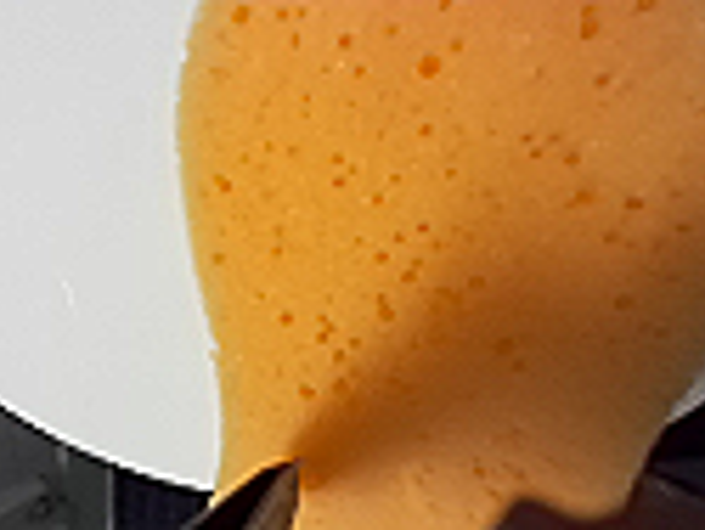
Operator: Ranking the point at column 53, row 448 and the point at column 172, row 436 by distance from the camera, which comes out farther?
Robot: the point at column 53, row 448
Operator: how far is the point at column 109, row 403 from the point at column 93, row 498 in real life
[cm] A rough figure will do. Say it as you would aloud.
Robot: ninety-three centimetres
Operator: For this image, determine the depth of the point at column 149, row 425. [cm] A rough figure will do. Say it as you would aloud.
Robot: twenty-five centimetres
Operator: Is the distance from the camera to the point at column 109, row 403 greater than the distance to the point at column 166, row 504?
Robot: nope
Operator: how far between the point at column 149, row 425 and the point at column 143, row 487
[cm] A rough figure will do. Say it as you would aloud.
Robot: ninety-one centimetres
